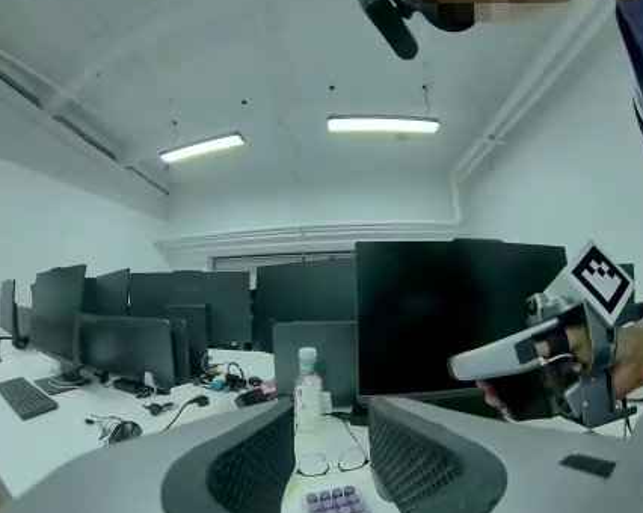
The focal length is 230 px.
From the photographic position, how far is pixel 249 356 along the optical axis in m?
1.11

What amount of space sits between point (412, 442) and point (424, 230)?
3548mm

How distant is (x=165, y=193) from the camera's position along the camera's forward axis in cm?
406.3

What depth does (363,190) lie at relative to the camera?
3499mm

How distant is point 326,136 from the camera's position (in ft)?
10.39

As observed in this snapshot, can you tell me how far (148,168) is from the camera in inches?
137.25

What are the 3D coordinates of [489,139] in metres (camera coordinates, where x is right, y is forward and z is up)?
(1.902, 2.160, 1.409)

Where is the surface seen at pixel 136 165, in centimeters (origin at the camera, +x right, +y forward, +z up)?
(-317.9, 327.8, 167.6)

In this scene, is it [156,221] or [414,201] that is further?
[156,221]

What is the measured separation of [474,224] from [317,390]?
12.159 feet

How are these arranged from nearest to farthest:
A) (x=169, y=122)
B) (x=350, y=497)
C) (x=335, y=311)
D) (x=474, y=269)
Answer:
1. (x=350, y=497)
2. (x=474, y=269)
3. (x=335, y=311)
4. (x=169, y=122)

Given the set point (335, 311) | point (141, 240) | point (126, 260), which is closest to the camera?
point (335, 311)

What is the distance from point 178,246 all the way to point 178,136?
1861 mm

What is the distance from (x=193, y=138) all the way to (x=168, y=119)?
47.4 cm

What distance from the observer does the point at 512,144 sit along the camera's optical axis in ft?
7.14

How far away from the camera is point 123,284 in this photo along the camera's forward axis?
828 millimetres

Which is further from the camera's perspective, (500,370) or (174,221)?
(174,221)

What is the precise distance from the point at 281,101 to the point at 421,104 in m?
1.71

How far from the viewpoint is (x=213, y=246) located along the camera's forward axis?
3.74 metres

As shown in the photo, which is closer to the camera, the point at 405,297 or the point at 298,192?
the point at 405,297

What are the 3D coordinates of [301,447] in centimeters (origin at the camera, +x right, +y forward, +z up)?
(-4.6, 37.6, -39.7)

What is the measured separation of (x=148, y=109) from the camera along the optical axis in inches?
92.60

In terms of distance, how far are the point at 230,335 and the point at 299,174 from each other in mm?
3250
